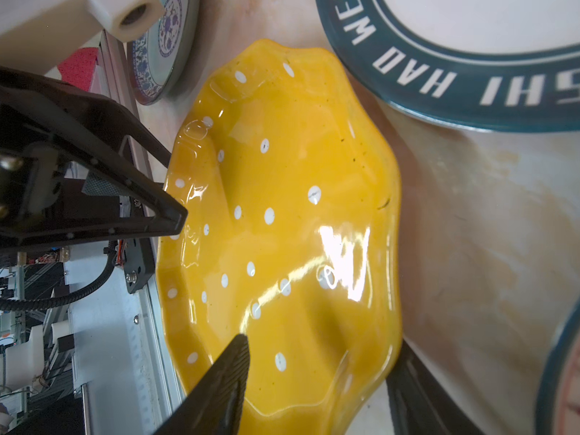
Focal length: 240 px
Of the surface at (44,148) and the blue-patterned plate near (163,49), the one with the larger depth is the blue-patterned plate near (163,49).
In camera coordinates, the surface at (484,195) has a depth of 3 inches.
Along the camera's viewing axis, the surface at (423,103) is 3 inches out.
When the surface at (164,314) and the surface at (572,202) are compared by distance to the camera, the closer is the surface at (572,202).
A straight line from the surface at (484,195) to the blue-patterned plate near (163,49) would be 12 inches long.
